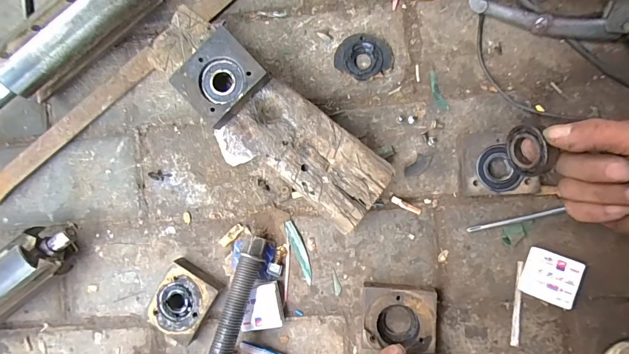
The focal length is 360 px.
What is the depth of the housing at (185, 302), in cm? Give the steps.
Edge pixels: (203, 270), (164, 336)
True size: about 9.4 cm
Size in pixels = sqrt((203 - 164)^2 + (336 - 270)^2) = 77 px
Distance from the camera = focal length * true size / size in pixels = 360 * 9.4 / 77 = 43.9 cm
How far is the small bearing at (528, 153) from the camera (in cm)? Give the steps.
Edge pixels: (528, 125), (528, 175)
True size: about 4.4 cm
Size in pixels = 175 - 125 = 50 px
Distance from the camera = focal length * true size / size in pixels = 360 * 4.4 / 50 = 31.7 cm
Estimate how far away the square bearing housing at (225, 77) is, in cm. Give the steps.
Edge pixels: (191, 105), (246, 50)
True size: about 8.1 cm
Size in pixels = sqrt((246 - 191)^2 + (105 - 50)^2) = 78 px
Distance from the camera = focal length * true size / size in pixels = 360 * 8.1 / 78 = 37.4 cm
